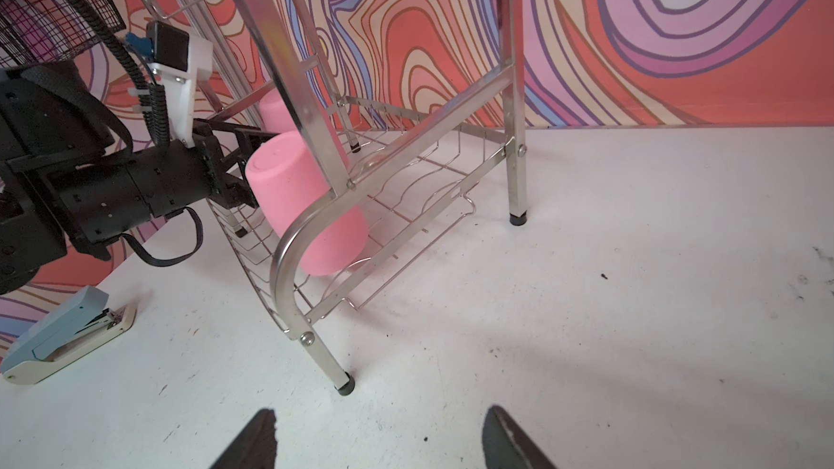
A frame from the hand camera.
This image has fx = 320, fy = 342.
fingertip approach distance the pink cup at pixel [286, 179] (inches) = 6.7
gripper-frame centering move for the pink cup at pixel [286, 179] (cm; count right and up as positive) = [-6.2, 2.0]
